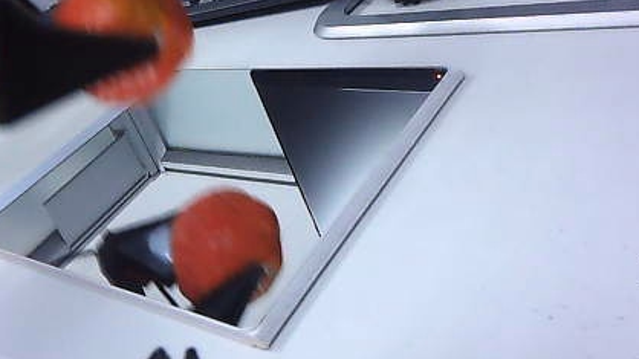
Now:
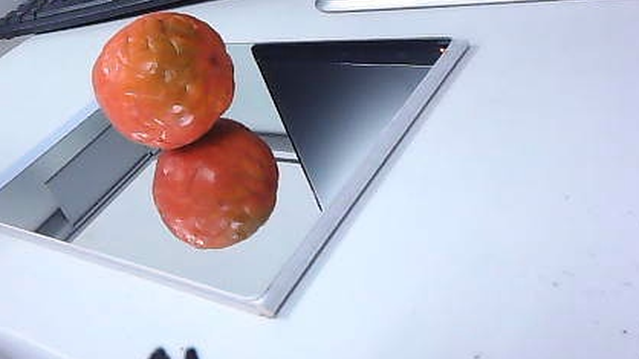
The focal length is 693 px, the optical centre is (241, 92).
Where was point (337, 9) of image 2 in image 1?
[335, 36]
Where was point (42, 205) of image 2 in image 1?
[39, 227]
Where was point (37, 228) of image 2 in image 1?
[34, 251]
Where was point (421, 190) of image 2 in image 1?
[417, 219]
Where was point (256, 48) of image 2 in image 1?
[254, 72]
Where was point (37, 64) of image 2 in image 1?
hidden
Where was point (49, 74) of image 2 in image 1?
hidden
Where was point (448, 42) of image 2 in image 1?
[445, 71]
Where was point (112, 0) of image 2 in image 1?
hidden
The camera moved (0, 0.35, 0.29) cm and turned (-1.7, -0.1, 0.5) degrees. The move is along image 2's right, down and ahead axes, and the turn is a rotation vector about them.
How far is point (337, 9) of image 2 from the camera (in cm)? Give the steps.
Same point in image 1: (335, 36)
Lens distortion: small
Without the rotation = (335, 36) rotated by (1.7, 0.1, -0.5) degrees = (336, 14)
Parallax in y = 14 − 9 = 5 px, too small to triangulate
Depth by eye ≈ 49.7 cm
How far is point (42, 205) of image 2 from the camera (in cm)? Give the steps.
Same point in image 1: (39, 227)
Lens distortion: small
Without the rotation = (39, 227) rotated by (1.7, 0.1, -0.5) degrees = (42, 207)
Parallax in y = 207 − 205 = 2 px, too small to triangulate
Depth by eye ≈ 40.6 cm
